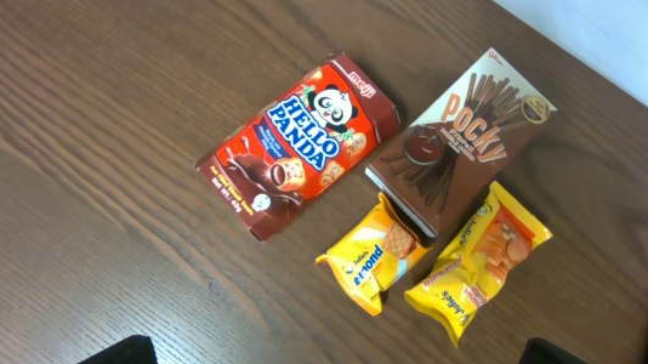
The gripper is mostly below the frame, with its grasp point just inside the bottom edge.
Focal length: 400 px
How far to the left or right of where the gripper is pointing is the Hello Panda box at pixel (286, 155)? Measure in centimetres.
Should be 3.4 cm to the left.

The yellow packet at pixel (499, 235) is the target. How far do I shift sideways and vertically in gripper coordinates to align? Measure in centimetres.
It's 12.5 cm to the right and 7.1 cm down in the gripper's frame.

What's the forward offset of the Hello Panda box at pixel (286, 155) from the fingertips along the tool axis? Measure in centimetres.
Roughly 20.3 cm.

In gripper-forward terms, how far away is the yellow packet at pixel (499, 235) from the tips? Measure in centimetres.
Looks like 19.1 cm.

